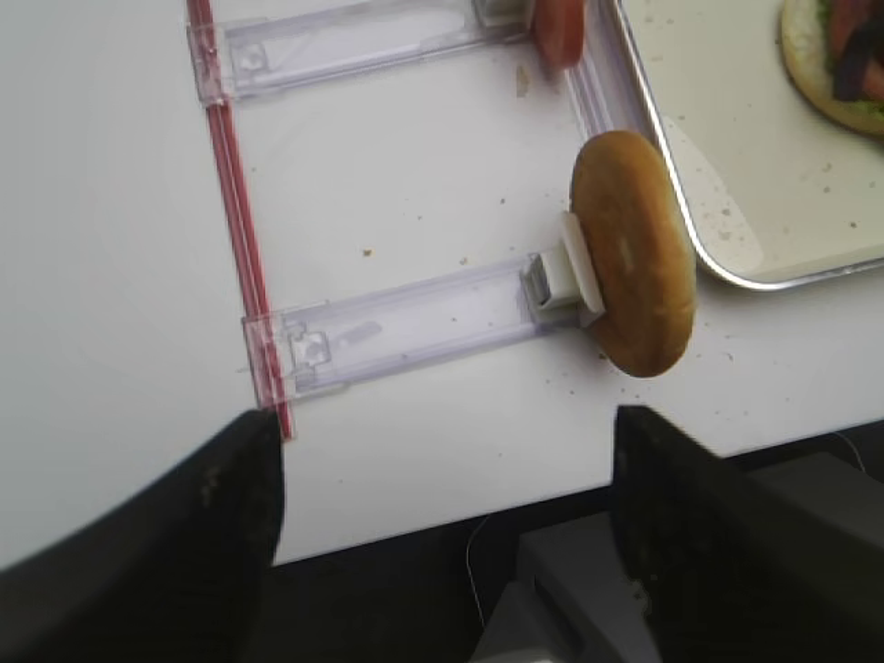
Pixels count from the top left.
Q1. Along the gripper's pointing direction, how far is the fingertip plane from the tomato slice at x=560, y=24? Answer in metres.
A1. 0.19

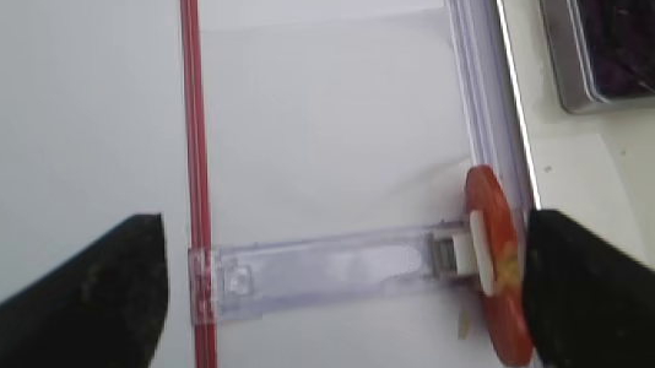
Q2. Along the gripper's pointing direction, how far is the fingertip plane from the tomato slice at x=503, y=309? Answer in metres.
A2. 0.13

